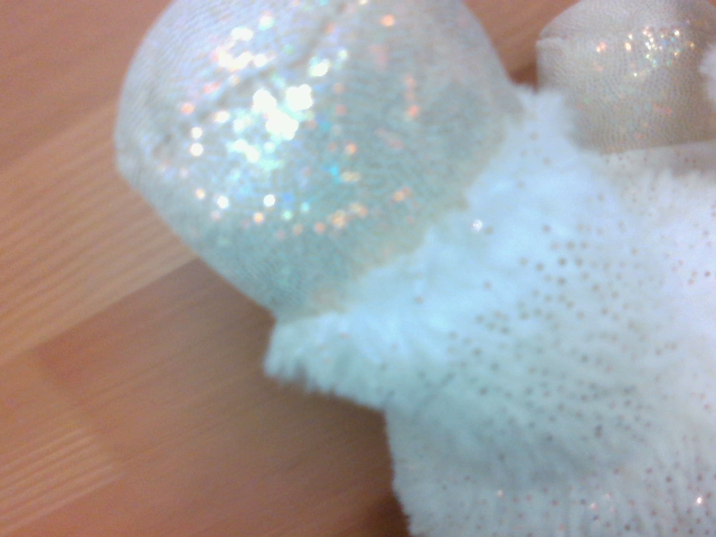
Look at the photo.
The depth of point column 5, row 360 is 19 cm.
